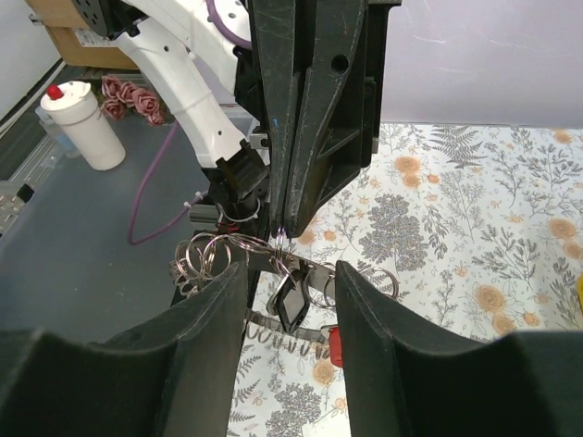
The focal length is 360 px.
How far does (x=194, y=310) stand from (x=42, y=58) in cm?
309.3

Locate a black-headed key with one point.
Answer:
[295,306]

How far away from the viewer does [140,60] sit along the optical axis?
43.6 cm

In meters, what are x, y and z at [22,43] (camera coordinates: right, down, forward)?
(-1.711, -1.116, 2.311)

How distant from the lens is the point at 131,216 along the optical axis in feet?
2.217

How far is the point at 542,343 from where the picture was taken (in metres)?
0.033

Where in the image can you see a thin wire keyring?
(278,244)

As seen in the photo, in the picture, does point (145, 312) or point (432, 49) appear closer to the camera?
point (145, 312)

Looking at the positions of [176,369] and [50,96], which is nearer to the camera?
[176,369]

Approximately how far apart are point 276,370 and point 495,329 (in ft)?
0.979

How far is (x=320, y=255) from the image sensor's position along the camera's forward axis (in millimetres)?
579

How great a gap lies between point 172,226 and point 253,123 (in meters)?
0.300

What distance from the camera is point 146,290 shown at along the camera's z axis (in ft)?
1.888

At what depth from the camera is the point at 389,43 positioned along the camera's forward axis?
0.687m

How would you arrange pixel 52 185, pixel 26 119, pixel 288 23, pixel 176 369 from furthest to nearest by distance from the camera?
1. pixel 26 119
2. pixel 52 185
3. pixel 288 23
4. pixel 176 369

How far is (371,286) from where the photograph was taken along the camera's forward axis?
111 mm

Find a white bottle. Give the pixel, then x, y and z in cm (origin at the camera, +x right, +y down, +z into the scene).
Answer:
(80,125), at (-38.8, -17.1, 66.7)

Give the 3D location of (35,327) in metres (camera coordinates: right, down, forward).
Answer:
(-0.397, 0.169, 0.558)

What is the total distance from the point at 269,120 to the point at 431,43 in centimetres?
63.9

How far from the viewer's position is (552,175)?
2.059 ft
